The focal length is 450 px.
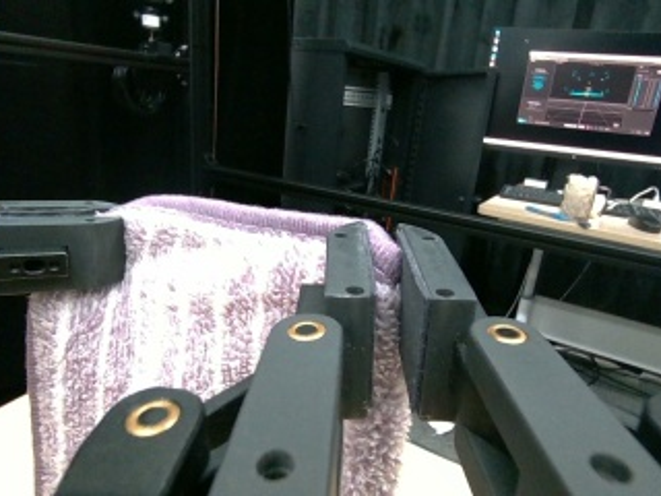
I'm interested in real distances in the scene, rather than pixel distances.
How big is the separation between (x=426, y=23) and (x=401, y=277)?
2.083 metres

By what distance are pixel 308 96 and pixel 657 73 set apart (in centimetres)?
104.5

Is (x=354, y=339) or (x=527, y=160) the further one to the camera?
(x=527, y=160)

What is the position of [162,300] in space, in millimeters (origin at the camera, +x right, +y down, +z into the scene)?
(-51, 16, 138)

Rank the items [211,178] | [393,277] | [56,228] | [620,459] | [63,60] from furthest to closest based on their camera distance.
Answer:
[211,178] > [63,60] > [56,228] > [393,277] > [620,459]

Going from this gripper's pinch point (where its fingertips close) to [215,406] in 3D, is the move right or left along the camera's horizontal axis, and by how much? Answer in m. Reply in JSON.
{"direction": "left", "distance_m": 0.030}

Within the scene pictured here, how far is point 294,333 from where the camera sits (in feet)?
0.239

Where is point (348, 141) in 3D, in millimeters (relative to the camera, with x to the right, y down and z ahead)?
(77, -460, 1942)

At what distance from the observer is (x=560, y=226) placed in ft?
3.447

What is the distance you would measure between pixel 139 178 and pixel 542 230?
3.831ft

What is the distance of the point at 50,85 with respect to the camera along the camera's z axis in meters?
1.150

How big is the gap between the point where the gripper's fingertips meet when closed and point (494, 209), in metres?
1.152

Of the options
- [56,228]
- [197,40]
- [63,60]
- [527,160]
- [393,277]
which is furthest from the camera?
[527,160]

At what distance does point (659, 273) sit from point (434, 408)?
1018 mm

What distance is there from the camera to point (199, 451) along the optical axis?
54 mm

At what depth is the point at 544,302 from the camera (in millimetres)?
1540

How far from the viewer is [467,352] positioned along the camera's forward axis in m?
0.074

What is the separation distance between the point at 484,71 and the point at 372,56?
14.95 inches

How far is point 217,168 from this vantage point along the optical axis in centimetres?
143.3

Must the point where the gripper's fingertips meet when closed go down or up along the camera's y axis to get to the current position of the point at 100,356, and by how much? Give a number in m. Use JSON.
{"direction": "down", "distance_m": 0.028}

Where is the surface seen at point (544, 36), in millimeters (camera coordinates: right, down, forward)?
(658, -652, 1352)

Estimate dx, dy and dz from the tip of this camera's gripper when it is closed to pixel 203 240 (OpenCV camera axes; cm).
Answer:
(-5.3, -0.9, 3.2)

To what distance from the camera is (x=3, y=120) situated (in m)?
1.094

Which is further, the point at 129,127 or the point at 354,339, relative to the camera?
the point at 129,127

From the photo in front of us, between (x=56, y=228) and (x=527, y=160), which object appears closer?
(x=56, y=228)

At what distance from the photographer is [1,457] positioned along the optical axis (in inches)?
18.07

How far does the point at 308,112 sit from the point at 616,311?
4.673 feet
